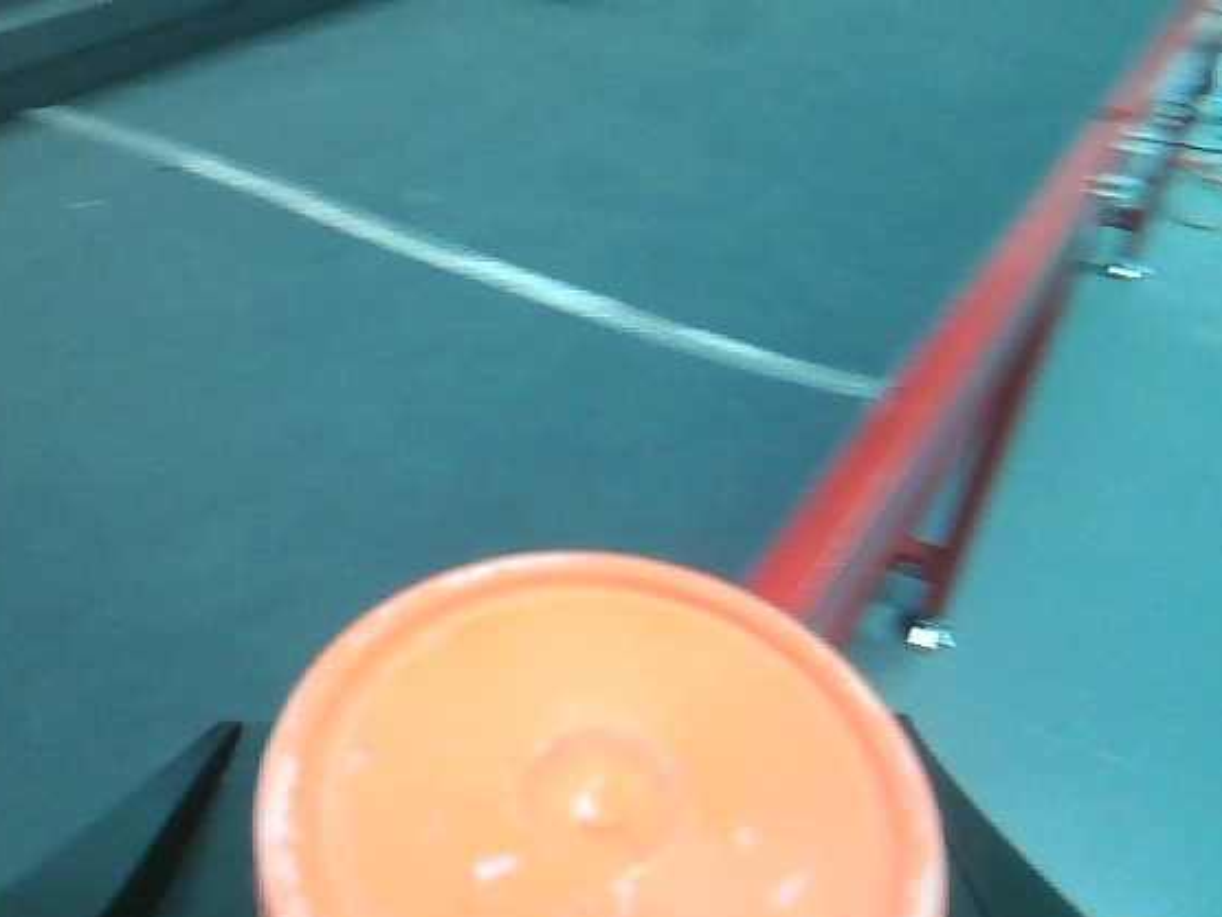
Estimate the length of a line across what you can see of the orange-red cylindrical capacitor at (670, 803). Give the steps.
Physical span ≈ 5.7 cm
Edge pixels: (256, 803), (935, 803)
Apparent span = 935 − 256 = 679 px
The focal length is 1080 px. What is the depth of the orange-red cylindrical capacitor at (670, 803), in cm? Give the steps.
Distance from the camera = focal length × physical span / apparent span = 1080 × 5.7 / 679 = 9.1 cm
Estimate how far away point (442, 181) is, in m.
0.968
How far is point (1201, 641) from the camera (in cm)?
154.2
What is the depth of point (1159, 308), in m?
2.232
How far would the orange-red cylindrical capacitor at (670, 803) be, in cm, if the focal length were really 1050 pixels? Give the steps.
Distance from the camera = focal length × physical span / apparent span = 1050 × 5.7 / 679 = 8.8 cm
